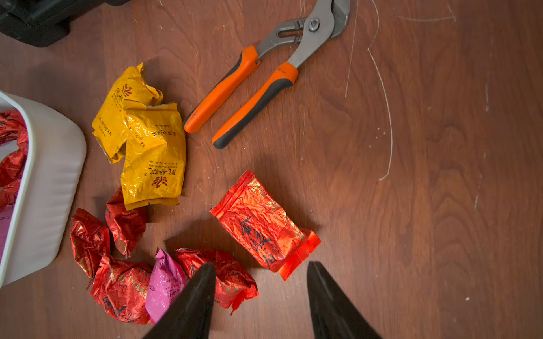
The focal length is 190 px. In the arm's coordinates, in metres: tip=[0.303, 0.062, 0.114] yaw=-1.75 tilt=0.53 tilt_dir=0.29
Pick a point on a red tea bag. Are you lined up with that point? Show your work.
Red tea bag: pixel (253, 218)
Going straight down, the gripper lands at: (286, 228)
Gap right in the picture ≈ -0.030 m
Gap up in the picture ≈ 0.007 m
Picture right, in the arm's axes = (cos(yaw), sin(yaw)) = (cos(-1.75), sin(-1.75)) = (-0.178, -0.984)
Picture up, in the arm's axes = (-sin(yaw), cos(yaw)) = (0.984, -0.178)
Move = gap right × picture right + gap up × picture up = -0.030 × (-0.178, -0.984) + 0.007 × (0.984, -0.178) = (0.012, 0.028) m
New position = tip + move = (0.303, 0.062) + (0.012, 0.028) = (0.315, 0.090) m
Distance to move = √(0.012² + 0.028²) = 0.030 m
Lined up (within 0.02 m)? 0.030 ≥ 0.02, so no
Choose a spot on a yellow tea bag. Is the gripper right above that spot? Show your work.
Yellow tea bag: pixel (153, 172)
Going straight down, the gripper lands at: (286, 228)
Gap right in the picture ≈ -0.132 m
Gap up in the picture ≈ 0.045 m
Picture right, in the arm's axes = (cos(yaw), sin(yaw)) = (cos(-1.75), sin(-1.75)) = (-0.178, -0.984)
Picture up, in the arm's axes = (-sin(yaw), cos(yaw)) = (0.984, -0.178)
Move = gap right × picture right + gap up × picture up = -0.132 × (-0.178, -0.984) + 0.045 × (0.984, -0.178) = (0.068, 0.122) m
New position = tip + move = (0.303, 0.062) + (0.068, 0.122) = (0.371, 0.184) m
Distance to move = √(0.068² + 0.122²) = 0.140 m
Lined up (within 0.02 m)? 0.140 ≥ 0.02, so no
